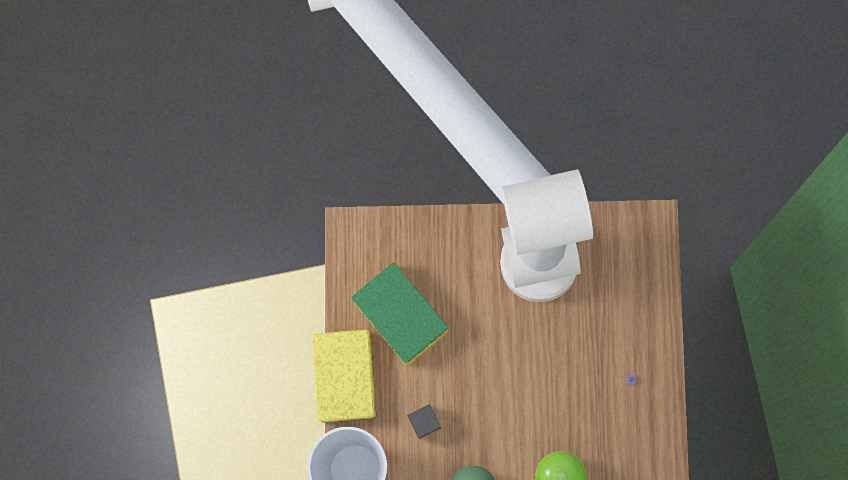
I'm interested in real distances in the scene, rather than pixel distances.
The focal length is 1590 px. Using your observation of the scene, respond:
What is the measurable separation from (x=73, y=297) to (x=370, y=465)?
3.695 ft

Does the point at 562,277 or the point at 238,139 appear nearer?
the point at 562,277

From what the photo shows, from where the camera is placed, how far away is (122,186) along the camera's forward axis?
113.61 inches

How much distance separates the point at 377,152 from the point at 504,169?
129.8 centimetres

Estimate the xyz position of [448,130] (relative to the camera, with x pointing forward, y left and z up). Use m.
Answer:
(1.643, -0.025, 0.113)

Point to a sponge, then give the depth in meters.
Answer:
(400,314), 1.895 meters

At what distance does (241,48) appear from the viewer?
2.920 metres

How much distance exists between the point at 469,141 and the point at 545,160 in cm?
124.6

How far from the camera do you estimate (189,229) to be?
2.865 m

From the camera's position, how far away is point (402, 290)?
6.233ft

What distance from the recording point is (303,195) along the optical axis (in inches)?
112.80

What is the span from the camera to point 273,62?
291.2 centimetres

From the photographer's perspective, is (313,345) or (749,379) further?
(749,379)

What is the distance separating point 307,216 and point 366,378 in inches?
39.49

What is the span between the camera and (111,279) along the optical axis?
2.856 metres

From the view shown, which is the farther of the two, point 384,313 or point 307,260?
point 307,260

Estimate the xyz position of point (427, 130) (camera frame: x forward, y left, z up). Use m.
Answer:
(2.874, -0.006, 0.198)

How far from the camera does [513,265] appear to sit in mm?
1802
